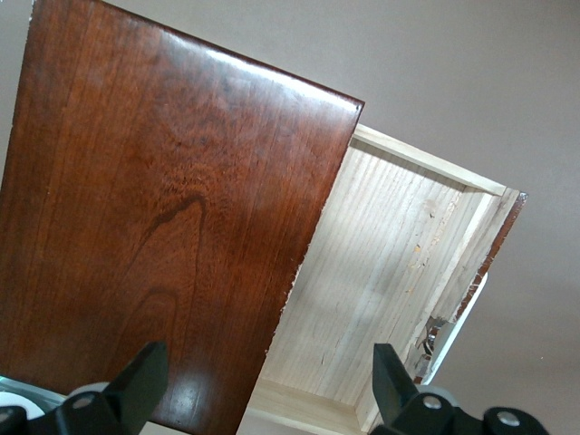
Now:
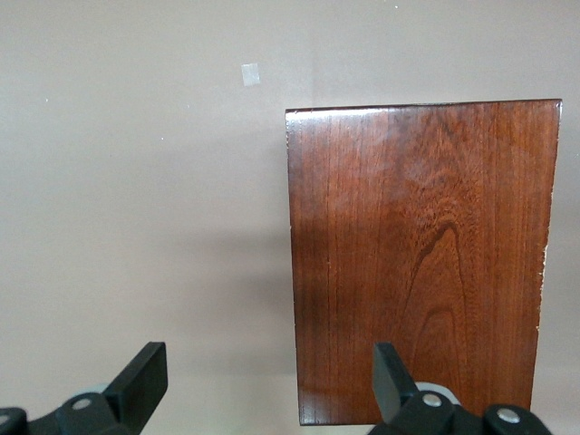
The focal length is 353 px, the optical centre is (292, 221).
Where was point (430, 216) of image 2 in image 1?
[180, 179]
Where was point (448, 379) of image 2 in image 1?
hidden
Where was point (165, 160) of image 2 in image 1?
out of view
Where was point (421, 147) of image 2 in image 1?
[190, 92]
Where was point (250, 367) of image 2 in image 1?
hidden
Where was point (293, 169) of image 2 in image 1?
[30, 55]
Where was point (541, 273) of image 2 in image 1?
[286, 293]
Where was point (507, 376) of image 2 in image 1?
[219, 392]
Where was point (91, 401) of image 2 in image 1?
on the gripper
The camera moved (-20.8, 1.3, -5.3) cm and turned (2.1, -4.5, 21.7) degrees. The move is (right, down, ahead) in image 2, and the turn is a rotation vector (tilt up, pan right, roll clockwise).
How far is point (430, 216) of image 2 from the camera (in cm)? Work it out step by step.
In image 1: (180, 179)
Lens distortion: small
Without the rotation = (180, 179) rotated by (-2.1, 4.5, -21.7) degrees = (204, 231)
Disparity in x = 204 - 430 = -226 px
Pixels from centre = 204 - 292 = -88 px
Depth = (focal length · move right - pixels from centre · move ahead) / disparity = (353 · (-20.8) - (-88) · (-5.3)) / (-226) = (-7342.4 - 466.4) / (-226) = -7808.8 / (-226) = 34.6 cm
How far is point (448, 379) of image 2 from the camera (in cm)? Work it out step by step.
In image 1: hidden, so can't triangulate
Estimated depth ≈ 37.6 cm
